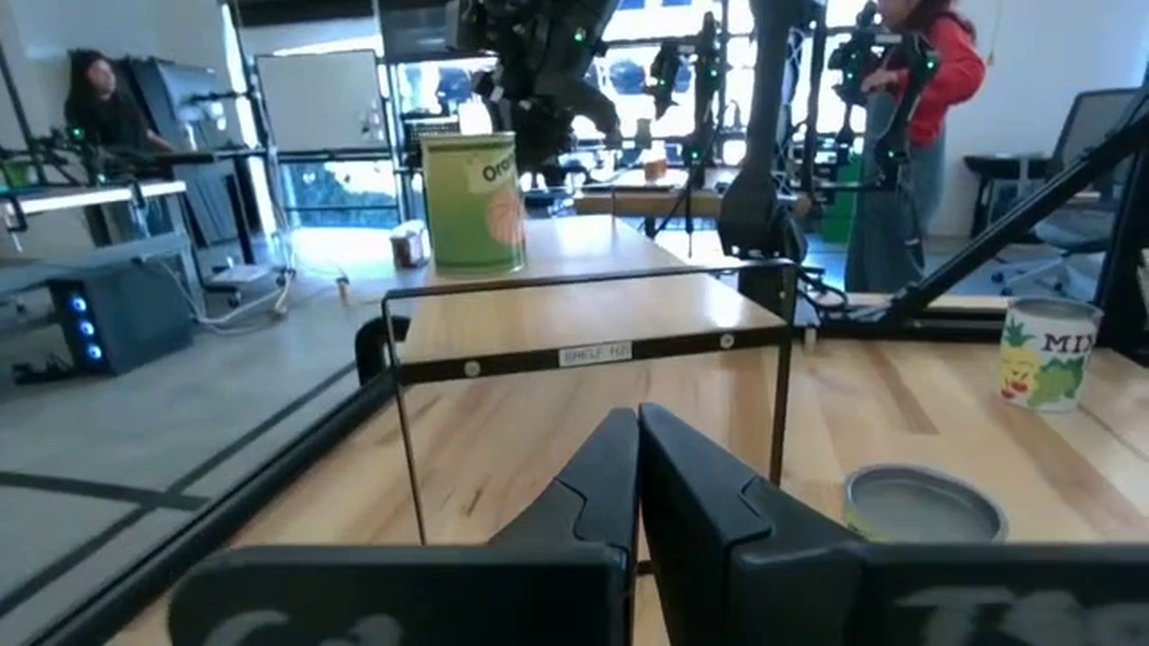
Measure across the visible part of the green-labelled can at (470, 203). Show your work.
Physical size ≈ 6.6 cm
Opposite edges: (428, 205), (522, 201)
Size in the image = √((522 − 428)² + (205 − 201)²) = 94 px
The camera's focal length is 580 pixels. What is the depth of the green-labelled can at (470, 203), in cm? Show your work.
Distance from the camera = focal length × physical size / size in the image = 580 × 6.6 / 94 = 40.7 cm
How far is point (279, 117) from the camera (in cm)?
410.7
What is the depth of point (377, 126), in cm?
407.8
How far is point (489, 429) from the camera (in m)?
0.502
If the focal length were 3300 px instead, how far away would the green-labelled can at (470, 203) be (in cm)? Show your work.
Distance from the camera = focal length × physical size / size in the image = 3300 × 6.6 / 94 = 231.7 cm
